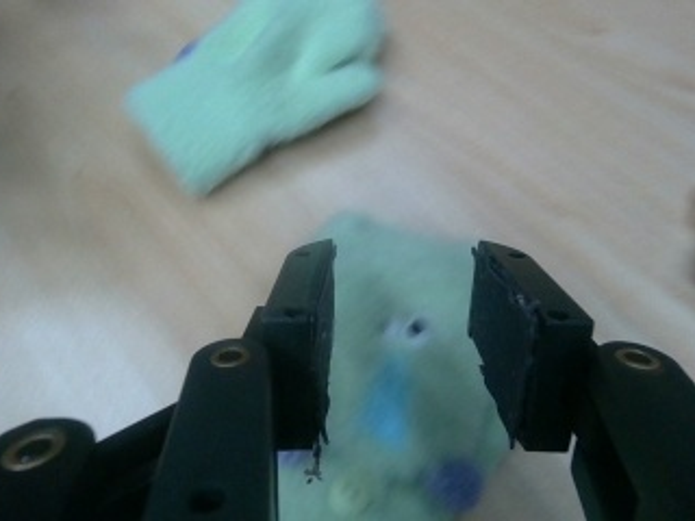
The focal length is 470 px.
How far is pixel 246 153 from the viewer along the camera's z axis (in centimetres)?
17.8

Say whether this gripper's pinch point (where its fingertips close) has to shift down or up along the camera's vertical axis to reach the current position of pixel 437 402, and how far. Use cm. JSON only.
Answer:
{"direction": "down", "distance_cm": 3.4}

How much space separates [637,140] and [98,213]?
22.0 centimetres

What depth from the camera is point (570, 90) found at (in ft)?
0.670

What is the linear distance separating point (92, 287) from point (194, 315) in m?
0.041

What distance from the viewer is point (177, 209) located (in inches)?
7.31

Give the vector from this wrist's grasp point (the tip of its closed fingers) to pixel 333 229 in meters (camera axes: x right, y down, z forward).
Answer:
(-0.016, -0.017, 0.051)

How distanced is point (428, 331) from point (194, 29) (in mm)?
184

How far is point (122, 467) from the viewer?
62 millimetres

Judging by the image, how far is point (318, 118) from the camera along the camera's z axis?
18.3cm

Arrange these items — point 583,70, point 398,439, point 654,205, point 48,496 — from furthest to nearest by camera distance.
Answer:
point 583,70
point 654,205
point 398,439
point 48,496

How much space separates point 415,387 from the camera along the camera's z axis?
0.135 metres

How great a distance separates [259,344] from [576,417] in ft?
0.162

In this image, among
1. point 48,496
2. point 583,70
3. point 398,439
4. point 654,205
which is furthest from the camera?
point 583,70

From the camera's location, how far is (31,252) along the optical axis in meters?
0.180

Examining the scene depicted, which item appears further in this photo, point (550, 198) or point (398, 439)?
point (550, 198)

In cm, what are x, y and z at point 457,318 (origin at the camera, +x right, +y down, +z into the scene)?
(3.3, 1.7, 14.1)

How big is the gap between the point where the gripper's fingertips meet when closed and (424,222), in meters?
0.073

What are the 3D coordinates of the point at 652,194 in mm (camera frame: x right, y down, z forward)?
(120, -26, 182)

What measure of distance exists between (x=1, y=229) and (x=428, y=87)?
183mm

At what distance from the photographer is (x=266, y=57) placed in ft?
0.638

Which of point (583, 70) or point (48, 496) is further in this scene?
point (583, 70)

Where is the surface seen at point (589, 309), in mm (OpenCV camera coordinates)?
(85, 17, 164)

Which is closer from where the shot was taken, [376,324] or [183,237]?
[376,324]

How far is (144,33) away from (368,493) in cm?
22.2

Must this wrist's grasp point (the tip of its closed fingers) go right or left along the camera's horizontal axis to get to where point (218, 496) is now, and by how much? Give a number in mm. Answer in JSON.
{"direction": "left", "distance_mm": 25}

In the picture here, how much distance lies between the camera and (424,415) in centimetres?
13.2
